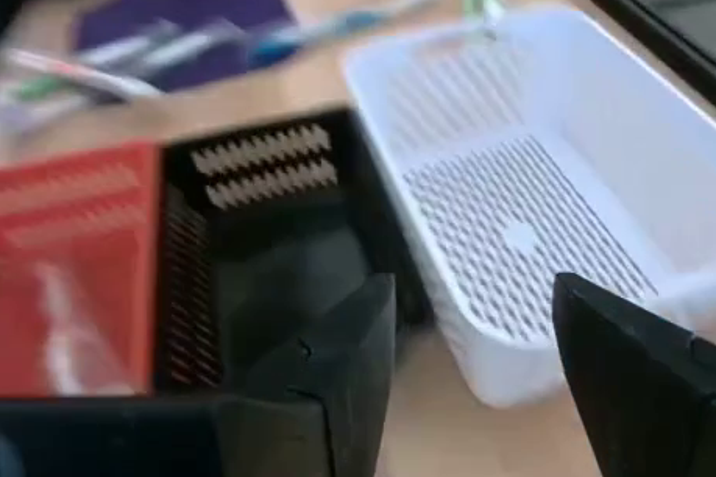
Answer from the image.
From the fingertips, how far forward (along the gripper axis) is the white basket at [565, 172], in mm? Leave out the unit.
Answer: 214
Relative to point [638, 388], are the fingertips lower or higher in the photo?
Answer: higher
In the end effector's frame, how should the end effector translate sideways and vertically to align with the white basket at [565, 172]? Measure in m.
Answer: right 0.080 and down 0.038
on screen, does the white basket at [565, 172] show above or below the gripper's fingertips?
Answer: above
